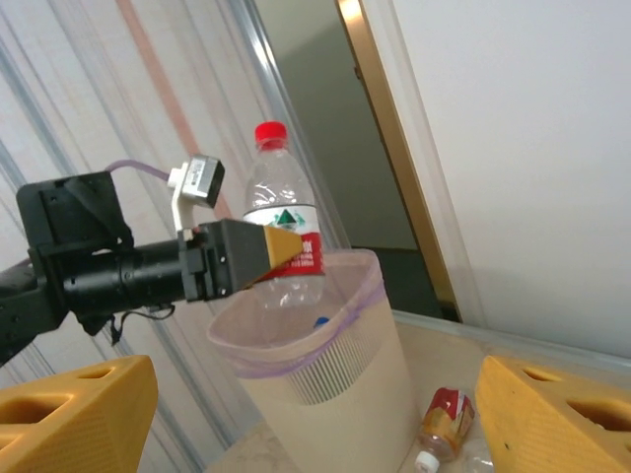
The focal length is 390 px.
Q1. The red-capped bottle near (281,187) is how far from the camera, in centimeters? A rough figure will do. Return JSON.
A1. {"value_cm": 36}

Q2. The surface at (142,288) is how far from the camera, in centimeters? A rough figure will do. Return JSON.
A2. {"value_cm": 32}

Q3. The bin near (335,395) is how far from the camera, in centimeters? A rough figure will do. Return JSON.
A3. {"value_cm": 51}

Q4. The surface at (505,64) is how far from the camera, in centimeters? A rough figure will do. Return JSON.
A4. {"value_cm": 60}

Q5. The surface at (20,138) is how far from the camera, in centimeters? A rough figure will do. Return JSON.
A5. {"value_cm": 63}

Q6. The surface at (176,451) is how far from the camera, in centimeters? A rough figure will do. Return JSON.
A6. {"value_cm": 78}

